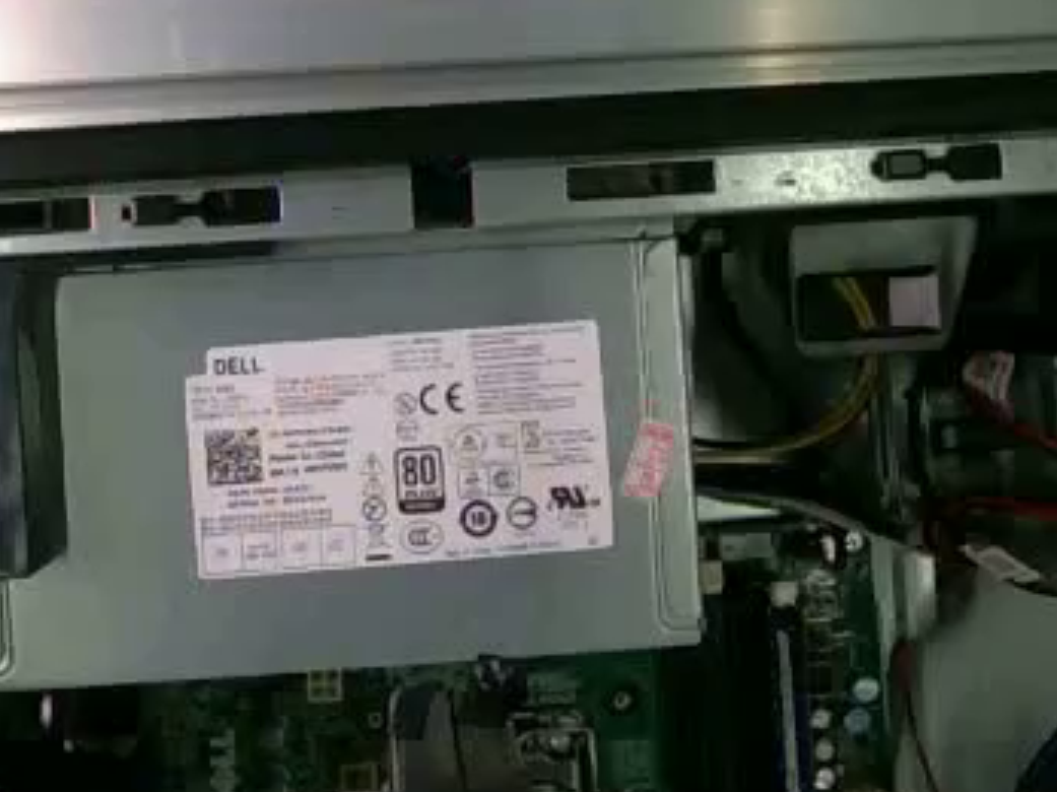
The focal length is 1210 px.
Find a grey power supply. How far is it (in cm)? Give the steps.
Position in the image: (403, 452)
Edge pixels: (64, 476), (687, 435)
Apparent span = √((687 − 64)² + (476 − 435)²) = 624 px
True span ≈ 11.6 cm
Depth = focal length × true span / apparent span = 1210 × 11.6 / 624 = 22.5 cm
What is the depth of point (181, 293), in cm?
22.3
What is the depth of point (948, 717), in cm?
37.5
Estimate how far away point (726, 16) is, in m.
0.387
